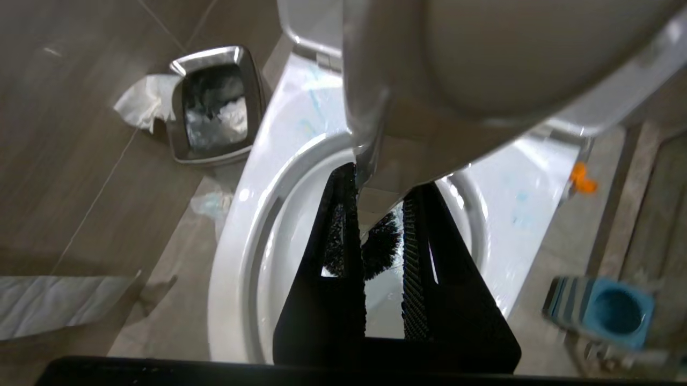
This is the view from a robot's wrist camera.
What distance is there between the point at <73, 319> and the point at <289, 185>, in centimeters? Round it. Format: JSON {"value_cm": 44}
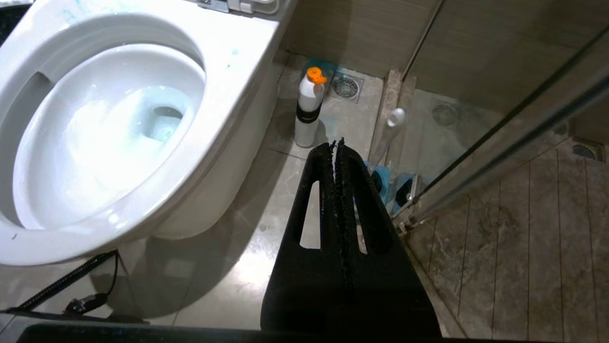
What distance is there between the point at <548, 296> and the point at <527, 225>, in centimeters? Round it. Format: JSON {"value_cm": 18}
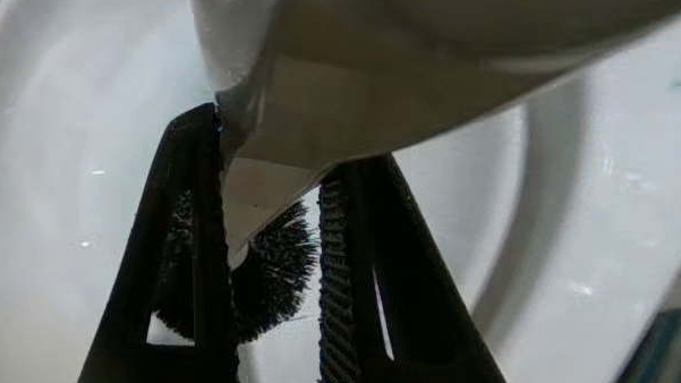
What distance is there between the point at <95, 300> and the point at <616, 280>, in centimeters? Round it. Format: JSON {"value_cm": 27}
